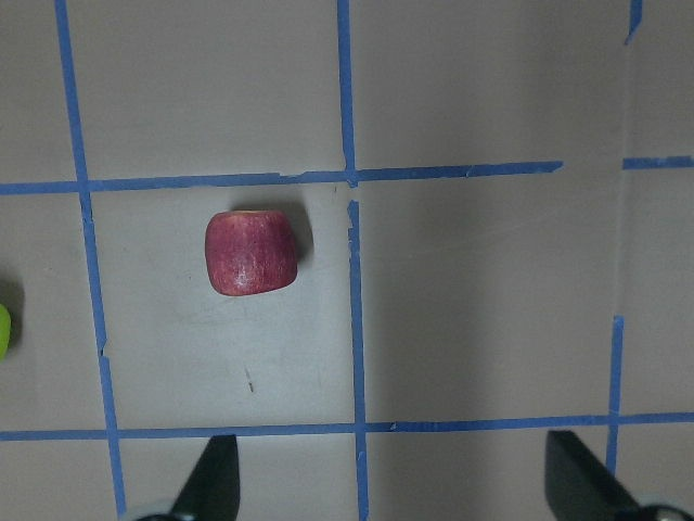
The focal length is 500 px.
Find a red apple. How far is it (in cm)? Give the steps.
Position in the image: (249, 244)
Edge pixels: (206, 257), (293, 246)
Span in the image = √((293 - 206)² + (257 - 246)²) = 88 px
Real span ≈ 6.8 cm
Distance = focal length · real span / span in the image = 500 · 6.8 / 88 = 38.6 cm
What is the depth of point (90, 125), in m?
0.44
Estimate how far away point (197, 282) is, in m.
0.46
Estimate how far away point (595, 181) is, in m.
0.44
